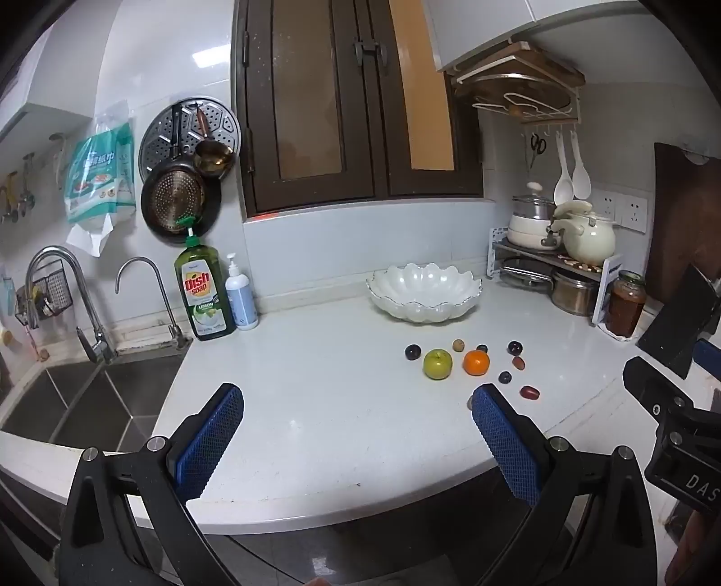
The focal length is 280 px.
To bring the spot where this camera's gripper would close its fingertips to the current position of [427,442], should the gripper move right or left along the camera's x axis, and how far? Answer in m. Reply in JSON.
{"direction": "right", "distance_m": 0.090}

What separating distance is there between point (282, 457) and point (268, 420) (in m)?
0.077

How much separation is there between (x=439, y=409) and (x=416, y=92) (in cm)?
88.8

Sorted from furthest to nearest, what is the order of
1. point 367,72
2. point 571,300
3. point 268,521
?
point 367,72
point 571,300
point 268,521

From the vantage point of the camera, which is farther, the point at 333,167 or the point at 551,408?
the point at 333,167

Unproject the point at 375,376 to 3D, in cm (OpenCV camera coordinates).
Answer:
(3.0, 12.0, 46.3)

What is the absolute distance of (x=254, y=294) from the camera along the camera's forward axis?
0.726 meters

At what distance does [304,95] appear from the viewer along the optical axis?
24.20 inches

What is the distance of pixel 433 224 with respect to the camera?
0.781 meters

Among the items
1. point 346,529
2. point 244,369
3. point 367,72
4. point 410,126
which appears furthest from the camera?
point 410,126

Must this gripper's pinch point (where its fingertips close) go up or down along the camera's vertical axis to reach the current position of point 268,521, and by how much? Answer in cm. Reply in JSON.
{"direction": "down", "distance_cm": 20.4}

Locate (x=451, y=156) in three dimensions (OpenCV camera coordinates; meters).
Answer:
(0.313, -0.499, 0.795)

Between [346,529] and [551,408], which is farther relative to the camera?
[551,408]

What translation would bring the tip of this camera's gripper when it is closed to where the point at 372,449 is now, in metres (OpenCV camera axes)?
(0.019, 0.149, 0.190)

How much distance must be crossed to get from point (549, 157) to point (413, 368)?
717 mm

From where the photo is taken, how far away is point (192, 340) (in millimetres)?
629

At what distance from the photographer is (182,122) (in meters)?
0.483

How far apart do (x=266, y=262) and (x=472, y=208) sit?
0.639 metres

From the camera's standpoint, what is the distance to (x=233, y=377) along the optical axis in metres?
0.476

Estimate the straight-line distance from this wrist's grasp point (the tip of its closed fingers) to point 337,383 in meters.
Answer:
0.337

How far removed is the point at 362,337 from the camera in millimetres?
586

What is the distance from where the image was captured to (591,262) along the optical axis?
1.669 feet

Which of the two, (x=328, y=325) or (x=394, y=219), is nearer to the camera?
(x=328, y=325)

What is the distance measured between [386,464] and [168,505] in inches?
12.03

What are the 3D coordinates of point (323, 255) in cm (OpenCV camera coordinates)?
(-9.3, -13.5, 73.5)

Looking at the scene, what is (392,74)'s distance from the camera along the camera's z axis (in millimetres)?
625

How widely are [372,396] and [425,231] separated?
0.545 m
